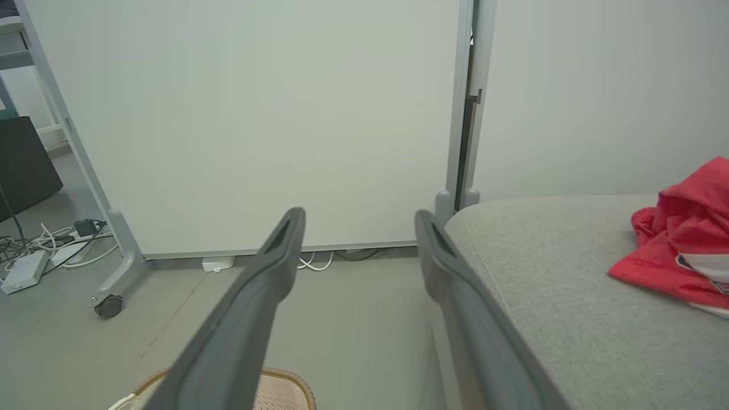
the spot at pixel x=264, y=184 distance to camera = 75.6 cm
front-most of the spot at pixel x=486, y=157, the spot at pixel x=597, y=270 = the spot at pixel x=597, y=270
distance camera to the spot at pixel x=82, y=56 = 60.3 cm
